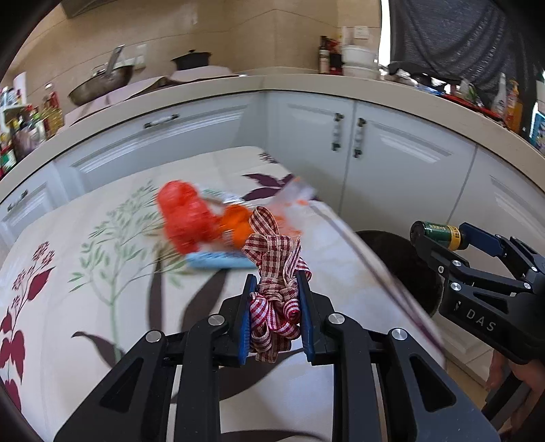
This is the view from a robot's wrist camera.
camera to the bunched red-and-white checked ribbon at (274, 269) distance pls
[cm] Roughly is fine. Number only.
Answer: 11
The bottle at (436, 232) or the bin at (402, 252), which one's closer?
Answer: bottle
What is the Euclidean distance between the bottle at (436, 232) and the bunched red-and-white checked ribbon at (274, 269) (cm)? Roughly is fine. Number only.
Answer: 14
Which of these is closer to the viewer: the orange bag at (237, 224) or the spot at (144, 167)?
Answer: orange bag at (237, 224)
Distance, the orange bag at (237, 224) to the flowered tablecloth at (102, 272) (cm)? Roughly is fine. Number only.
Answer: 18
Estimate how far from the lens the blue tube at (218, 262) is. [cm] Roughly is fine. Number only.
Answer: 18
